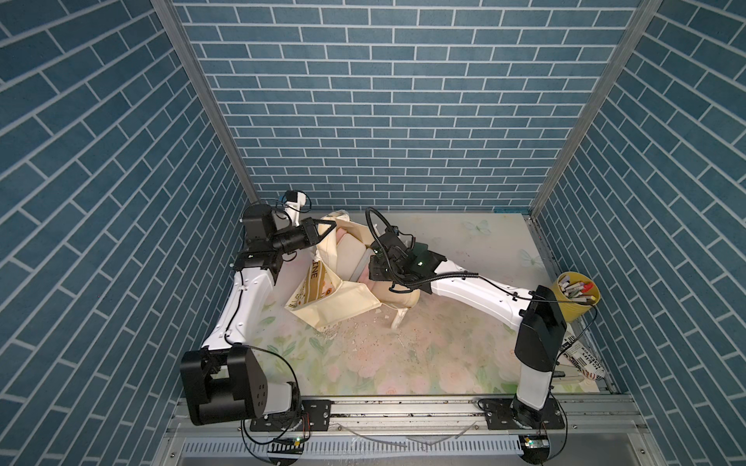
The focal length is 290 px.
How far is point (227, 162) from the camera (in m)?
1.016
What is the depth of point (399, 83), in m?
0.862
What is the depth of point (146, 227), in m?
0.665
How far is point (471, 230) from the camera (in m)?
1.180
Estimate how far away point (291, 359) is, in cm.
84.9
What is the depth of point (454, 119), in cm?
95.1
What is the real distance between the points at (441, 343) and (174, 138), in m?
0.951
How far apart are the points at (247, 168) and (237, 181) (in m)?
0.064
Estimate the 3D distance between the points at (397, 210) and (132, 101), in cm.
90.6
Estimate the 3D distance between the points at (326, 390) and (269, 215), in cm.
51.3
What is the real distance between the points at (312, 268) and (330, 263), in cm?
12.3
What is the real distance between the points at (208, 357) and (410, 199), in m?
0.945
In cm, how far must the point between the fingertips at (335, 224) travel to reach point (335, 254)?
8.2
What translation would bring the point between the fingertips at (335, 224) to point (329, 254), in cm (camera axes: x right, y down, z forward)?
-1.3, 8.1, -1.2
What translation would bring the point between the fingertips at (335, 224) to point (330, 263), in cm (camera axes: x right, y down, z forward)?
-0.9, 10.2, -1.8
